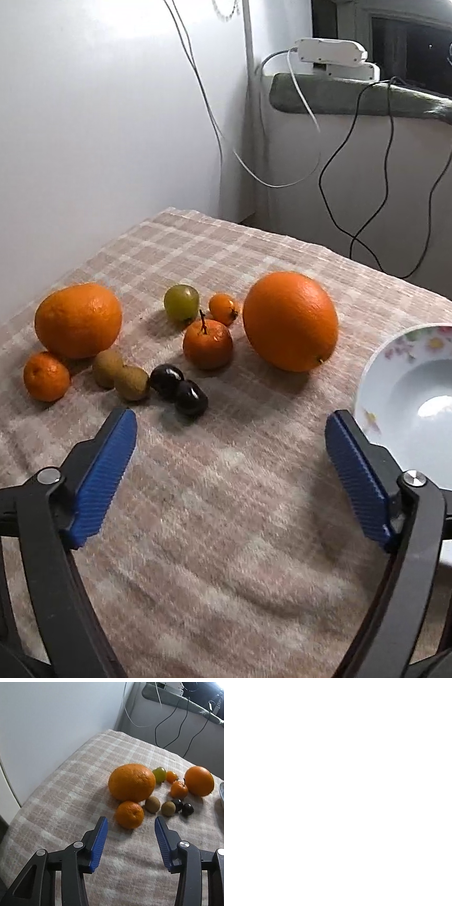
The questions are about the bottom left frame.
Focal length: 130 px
1. Which one is less deep in the scene, the kiwi-like brown fruit at (x=152, y=804) or the small mandarin at (x=129, y=814)?
(1) the small mandarin
(2) the kiwi-like brown fruit
(1)
2. What's the as-the-crow-flies distance from the kiwi-like brown fruit at (x=152, y=804) to the small mandarin at (x=129, y=814)?
(1) 6 centimeters
(2) 3 centimeters
(1)
3. Looking at this photo, what's the depth of the counter at (x=65, y=793)?
(1) 6 centimeters
(2) 39 centimeters
(3) 11 centimeters
(4) 21 centimeters
(4)
4. The small mandarin at (x=129, y=814) width? Roughly is fine.
4 centimeters
5. I want to know how far the counter at (x=65, y=793) is from the large orange at (x=131, y=782).
(1) 6 centimeters
(2) 12 centimeters
(2)
6. So how far away from us is the large orange at (x=131, y=782) in this picture?
(1) 20 centimeters
(2) 33 centimeters
(3) 12 centimeters
(1)
